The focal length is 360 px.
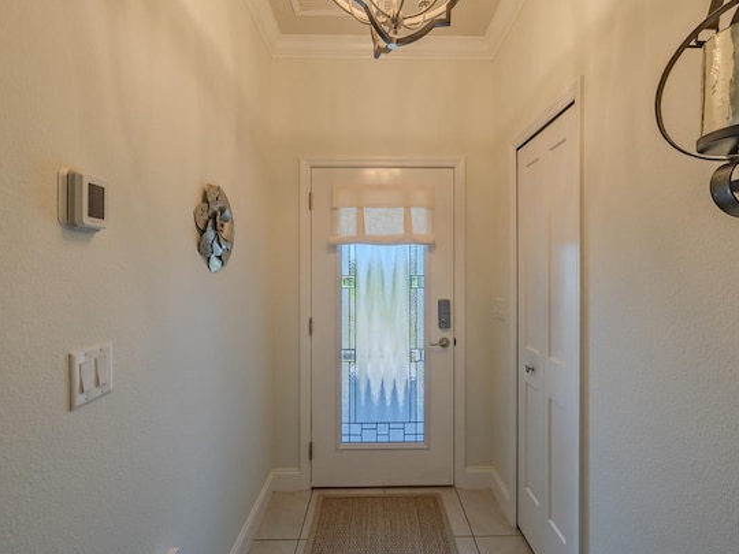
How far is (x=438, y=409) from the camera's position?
229cm

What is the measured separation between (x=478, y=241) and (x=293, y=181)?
1.25 m

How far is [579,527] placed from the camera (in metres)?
1.24

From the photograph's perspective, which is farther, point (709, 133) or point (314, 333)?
point (314, 333)

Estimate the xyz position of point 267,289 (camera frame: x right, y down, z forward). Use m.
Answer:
(-0.62, 0.08, 2.26)

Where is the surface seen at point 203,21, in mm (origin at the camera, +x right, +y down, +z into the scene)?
(-637, -989, 1435)

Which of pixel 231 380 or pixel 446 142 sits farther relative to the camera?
pixel 446 142

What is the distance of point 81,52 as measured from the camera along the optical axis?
2.74 ft

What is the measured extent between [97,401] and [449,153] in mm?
2124

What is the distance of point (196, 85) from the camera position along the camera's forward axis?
4.54 feet

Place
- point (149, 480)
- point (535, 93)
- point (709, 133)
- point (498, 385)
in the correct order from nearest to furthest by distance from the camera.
point (709, 133), point (149, 480), point (535, 93), point (498, 385)

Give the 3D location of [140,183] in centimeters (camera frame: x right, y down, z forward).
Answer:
(-63, -26, 104)

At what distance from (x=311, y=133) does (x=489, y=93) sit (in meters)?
1.18

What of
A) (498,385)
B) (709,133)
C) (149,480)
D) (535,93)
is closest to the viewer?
(709,133)

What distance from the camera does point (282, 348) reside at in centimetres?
233

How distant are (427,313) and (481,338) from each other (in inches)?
15.0

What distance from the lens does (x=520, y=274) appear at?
1.85m

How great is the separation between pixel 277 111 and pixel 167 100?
124cm

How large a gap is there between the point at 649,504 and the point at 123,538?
4.59 ft

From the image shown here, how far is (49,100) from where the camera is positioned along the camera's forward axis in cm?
76

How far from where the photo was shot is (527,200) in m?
1.78

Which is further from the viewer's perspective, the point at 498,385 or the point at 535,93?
the point at 498,385

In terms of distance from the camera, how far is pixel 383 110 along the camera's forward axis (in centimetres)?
229
